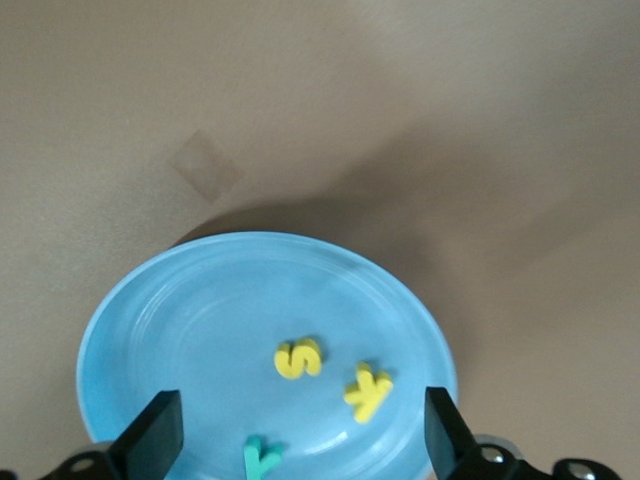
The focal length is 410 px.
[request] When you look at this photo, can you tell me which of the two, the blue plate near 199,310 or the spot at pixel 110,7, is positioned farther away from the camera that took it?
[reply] the blue plate near 199,310
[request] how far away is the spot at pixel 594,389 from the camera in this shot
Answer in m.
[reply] approx. 0.236 m
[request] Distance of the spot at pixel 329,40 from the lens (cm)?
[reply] approx. 18.0 cm
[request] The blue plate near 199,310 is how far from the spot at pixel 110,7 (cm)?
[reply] approx. 14.5 cm
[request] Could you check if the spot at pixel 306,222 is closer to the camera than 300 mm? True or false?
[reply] true
